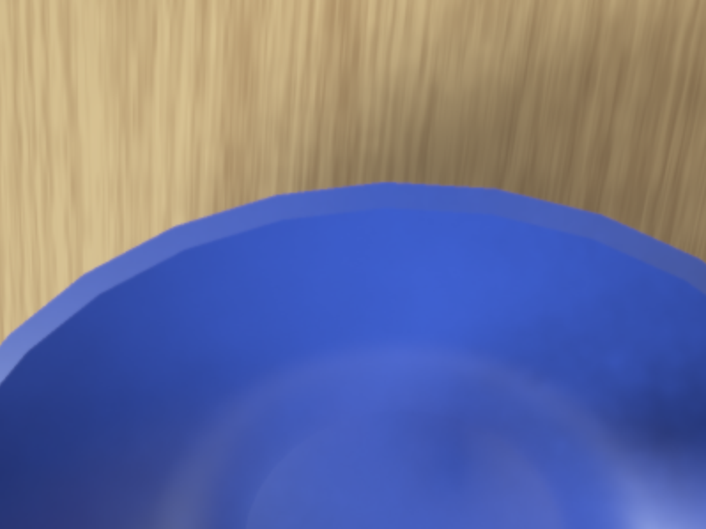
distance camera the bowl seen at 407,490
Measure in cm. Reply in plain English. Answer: Looking through the camera, the bowl seen at 407,490 is about 12 cm away.
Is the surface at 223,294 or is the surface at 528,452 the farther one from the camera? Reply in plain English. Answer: Depth comparison of the surface at 223,294 and the surface at 528,452: the farther is the surface at 528,452.
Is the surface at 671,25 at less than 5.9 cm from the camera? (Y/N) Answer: N.
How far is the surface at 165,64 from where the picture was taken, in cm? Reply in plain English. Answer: Seen from the camera, the surface at 165,64 lies at a depth of 12 cm.
